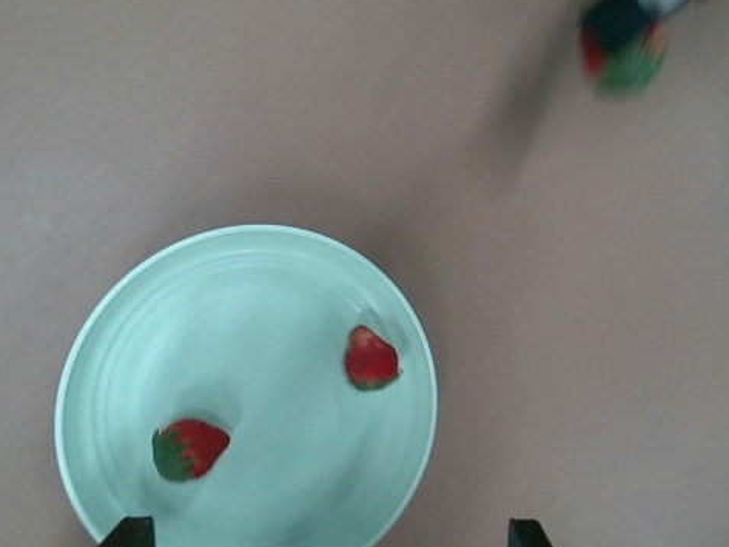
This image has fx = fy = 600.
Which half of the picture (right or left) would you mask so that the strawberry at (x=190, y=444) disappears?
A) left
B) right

A

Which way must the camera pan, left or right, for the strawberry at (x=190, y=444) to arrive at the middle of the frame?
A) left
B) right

A

